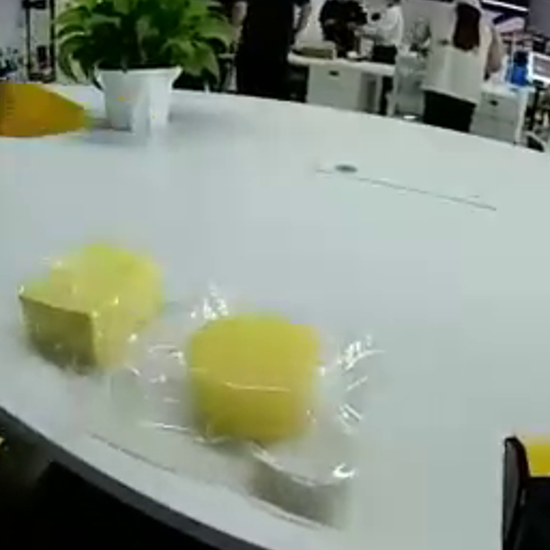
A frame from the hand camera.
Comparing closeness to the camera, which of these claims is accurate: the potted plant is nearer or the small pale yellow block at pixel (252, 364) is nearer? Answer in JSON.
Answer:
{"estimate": "the small pale yellow block is nearer"}
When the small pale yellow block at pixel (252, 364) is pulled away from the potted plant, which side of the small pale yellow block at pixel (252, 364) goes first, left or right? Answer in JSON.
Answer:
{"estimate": "right"}
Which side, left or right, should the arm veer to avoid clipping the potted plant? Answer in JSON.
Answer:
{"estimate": "right"}
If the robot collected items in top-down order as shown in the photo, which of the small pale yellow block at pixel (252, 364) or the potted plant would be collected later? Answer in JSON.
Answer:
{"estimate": "the small pale yellow block"}
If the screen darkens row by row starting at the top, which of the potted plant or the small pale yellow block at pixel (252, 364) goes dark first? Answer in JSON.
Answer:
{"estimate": "the potted plant"}
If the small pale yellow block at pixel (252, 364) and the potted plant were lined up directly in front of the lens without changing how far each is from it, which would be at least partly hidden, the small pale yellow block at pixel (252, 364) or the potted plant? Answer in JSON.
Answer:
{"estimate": "the potted plant"}
